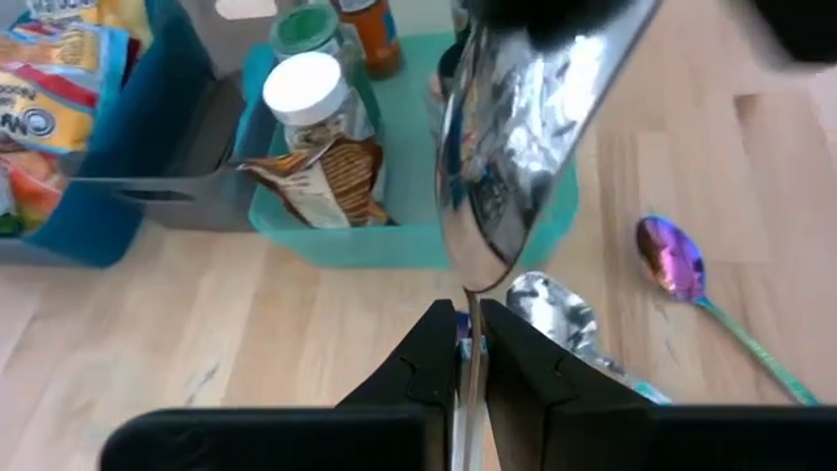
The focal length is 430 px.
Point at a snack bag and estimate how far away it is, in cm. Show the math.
Location: (47, 106)
Opposite edges: (39, 150), (49, 75)
Size in pixels = √((49 − 39)² + (150 − 75)²) = 76 px
True size ≈ 5.8 cm
Depth = focal length × true size ÷ size in pixels = 430 × 5.8 ÷ 76 = 32.8 cm
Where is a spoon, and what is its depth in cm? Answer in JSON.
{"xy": [670, 253], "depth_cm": 23.5}
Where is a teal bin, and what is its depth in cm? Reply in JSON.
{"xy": [406, 246], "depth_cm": 24.5}
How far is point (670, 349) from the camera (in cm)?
23.3
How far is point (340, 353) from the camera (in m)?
0.27
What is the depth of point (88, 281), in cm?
33.3
